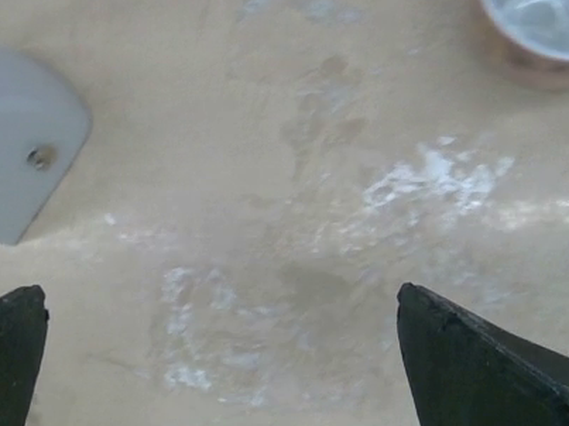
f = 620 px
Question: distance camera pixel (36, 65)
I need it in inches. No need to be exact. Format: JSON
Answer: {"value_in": 15}

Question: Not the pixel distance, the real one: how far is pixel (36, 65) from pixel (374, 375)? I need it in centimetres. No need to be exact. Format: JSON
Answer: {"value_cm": 28}

